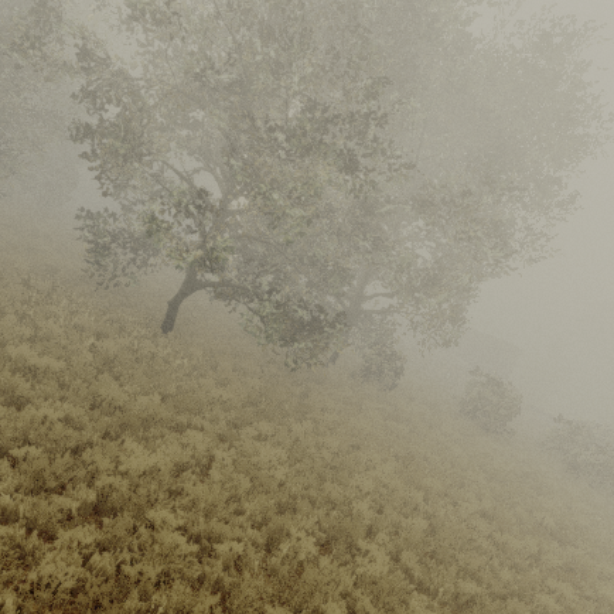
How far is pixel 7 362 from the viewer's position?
9812 millimetres

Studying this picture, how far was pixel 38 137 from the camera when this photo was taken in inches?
978

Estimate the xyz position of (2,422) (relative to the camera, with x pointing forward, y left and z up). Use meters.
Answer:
(7.12, 4.86, -1.86)

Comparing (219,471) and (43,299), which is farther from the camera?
(43,299)

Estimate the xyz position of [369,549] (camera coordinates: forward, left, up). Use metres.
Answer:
(7.74, -1.11, -4.31)

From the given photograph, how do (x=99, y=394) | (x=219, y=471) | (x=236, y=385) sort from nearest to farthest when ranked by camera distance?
(x=219, y=471) → (x=99, y=394) → (x=236, y=385)

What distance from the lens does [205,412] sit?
37.0ft

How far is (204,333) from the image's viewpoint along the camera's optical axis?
754 inches

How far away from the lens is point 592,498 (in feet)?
61.1

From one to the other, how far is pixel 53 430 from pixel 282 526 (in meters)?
4.26

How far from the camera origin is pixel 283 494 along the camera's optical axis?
877 centimetres

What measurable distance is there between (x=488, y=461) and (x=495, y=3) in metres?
16.2

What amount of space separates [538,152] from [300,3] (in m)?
12.7

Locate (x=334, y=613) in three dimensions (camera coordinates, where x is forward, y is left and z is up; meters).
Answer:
(6.04, -0.39, -4.28)

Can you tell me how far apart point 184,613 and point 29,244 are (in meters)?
22.0

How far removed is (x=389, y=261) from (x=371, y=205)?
3.48m

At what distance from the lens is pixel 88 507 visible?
658 centimetres

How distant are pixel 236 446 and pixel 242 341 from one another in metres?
10.2

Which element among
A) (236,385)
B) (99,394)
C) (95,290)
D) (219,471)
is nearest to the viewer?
(219,471)

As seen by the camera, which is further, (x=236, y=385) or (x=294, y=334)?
(x=294, y=334)

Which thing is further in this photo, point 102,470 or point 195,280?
point 195,280

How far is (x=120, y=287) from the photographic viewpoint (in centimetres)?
2067
